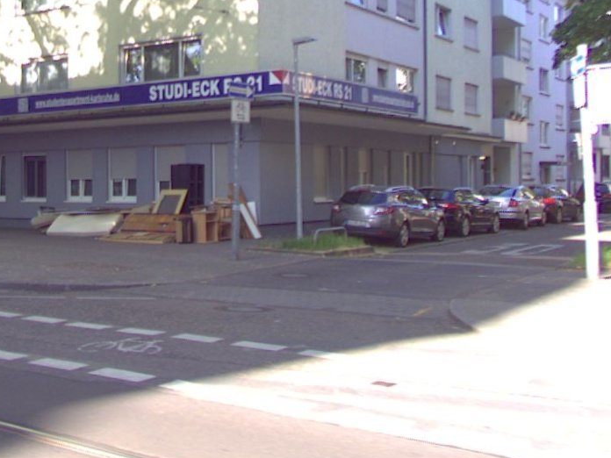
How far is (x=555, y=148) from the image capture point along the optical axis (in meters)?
52.7

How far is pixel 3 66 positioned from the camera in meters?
28.0

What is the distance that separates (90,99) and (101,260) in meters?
8.18

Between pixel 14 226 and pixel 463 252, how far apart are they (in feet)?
46.8

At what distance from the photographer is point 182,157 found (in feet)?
81.2

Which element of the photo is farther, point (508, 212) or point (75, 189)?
point (508, 212)

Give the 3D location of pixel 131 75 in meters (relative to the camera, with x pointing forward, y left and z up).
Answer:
(26.04, 5.16, 4.51)

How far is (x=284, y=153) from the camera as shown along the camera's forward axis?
2479cm

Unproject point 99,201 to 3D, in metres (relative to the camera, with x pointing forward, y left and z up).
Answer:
(26.04, 6.13, 0.76)

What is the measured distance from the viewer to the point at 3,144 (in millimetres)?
27799

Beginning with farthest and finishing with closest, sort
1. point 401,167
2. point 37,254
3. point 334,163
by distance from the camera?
1. point 401,167
2. point 334,163
3. point 37,254

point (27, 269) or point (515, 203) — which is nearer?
point (27, 269)

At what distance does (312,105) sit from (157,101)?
13.6 ft

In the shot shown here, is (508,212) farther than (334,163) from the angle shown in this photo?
Yes

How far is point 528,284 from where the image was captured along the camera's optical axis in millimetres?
14069

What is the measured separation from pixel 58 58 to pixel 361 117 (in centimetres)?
959

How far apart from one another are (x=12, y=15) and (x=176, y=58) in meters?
6.75

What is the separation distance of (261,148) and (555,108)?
107ft

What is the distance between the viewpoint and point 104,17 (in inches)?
1022

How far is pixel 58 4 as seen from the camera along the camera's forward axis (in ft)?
88.5

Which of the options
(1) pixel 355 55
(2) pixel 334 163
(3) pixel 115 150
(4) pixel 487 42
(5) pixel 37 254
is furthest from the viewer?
(4) pixel 487 42

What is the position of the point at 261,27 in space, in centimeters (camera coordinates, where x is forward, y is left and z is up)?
(2385, 116, 527)

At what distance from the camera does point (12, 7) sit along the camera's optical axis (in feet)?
91.0
